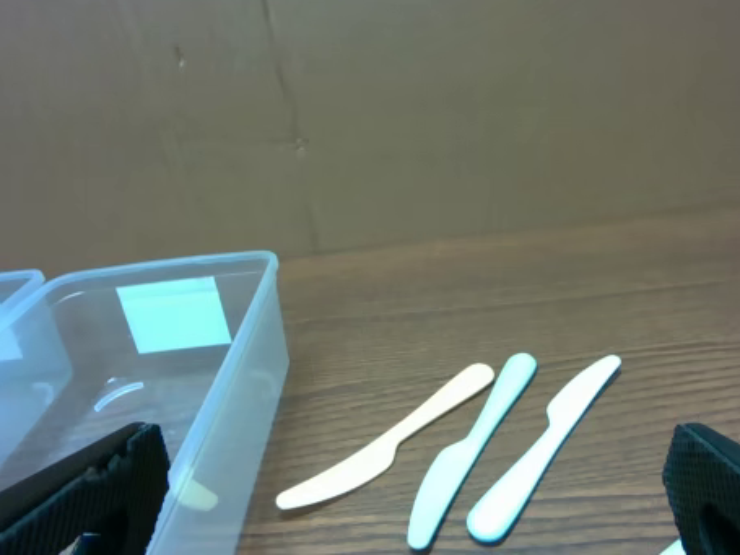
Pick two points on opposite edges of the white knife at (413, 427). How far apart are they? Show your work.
True span ≈ 16.7 cm
Endpoints: (293, 509), (494, 373)
Span in pixels = sqrt((494 - 293)^2 + (509 - 373)^2) = 243 px
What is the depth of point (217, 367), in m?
0.446
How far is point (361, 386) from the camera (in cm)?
40.7
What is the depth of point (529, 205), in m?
0.620
